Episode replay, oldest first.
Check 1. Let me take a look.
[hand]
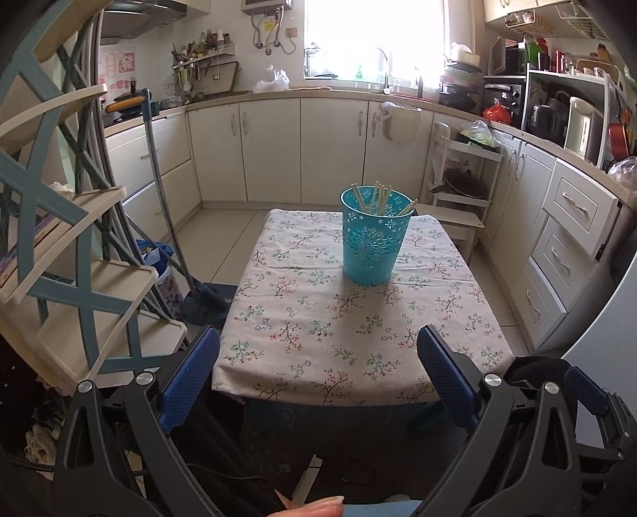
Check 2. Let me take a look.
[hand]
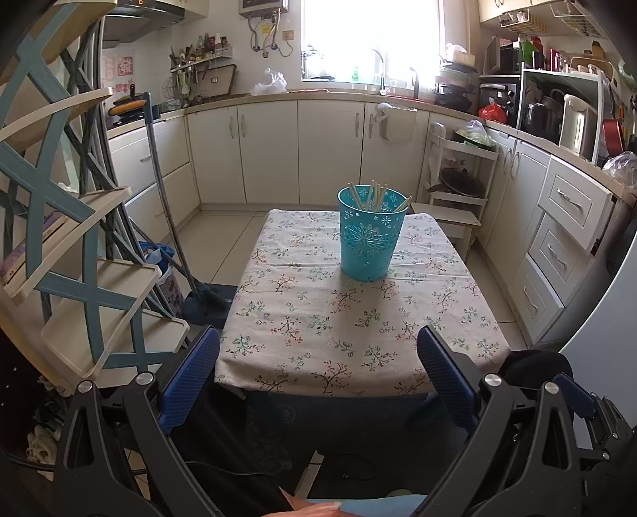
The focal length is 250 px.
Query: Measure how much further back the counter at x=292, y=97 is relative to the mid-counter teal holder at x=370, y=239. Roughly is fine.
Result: 74 cm
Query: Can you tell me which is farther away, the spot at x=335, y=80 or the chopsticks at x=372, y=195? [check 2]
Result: The spot at x=335, y=80
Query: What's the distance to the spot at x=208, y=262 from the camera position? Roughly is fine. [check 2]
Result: 123 cm
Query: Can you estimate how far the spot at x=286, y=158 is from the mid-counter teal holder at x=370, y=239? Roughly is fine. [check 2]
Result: 116 cm
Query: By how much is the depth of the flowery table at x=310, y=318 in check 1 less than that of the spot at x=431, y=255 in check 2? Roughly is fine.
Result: 15 cm
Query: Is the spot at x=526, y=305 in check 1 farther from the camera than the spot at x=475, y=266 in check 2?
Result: No
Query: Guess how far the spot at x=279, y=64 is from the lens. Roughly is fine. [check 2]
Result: 143 cm
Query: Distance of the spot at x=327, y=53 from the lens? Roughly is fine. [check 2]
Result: 139 cm
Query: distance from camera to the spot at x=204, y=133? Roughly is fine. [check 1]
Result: 130 cm
